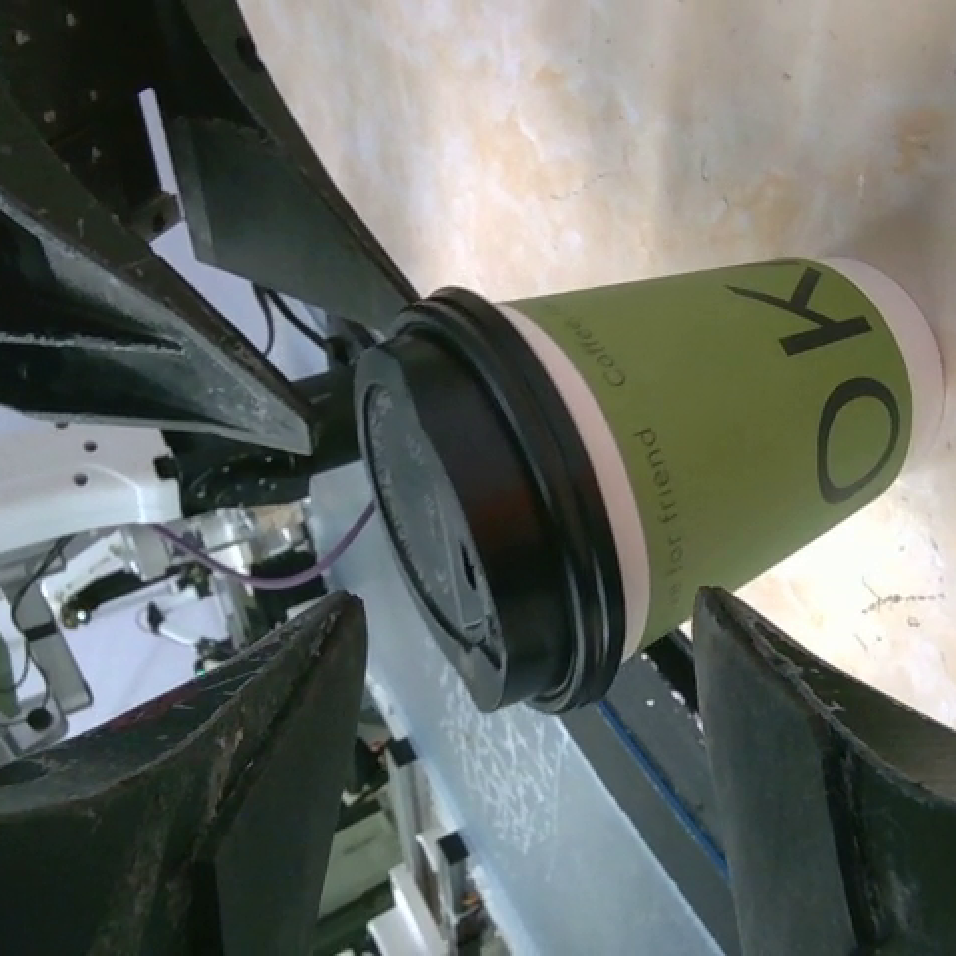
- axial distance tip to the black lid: 0.01 meters
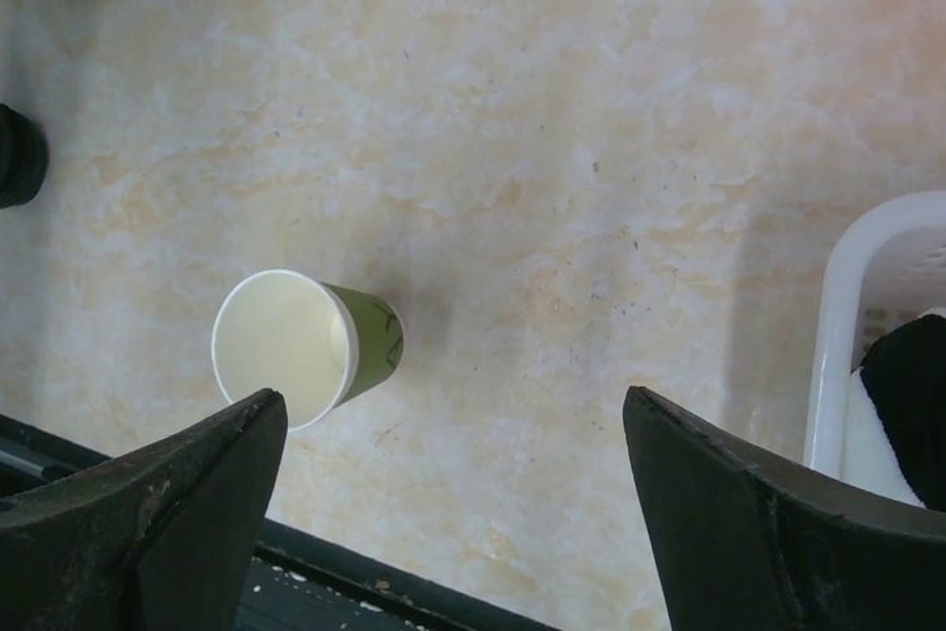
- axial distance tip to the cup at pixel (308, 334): 0.16 meters
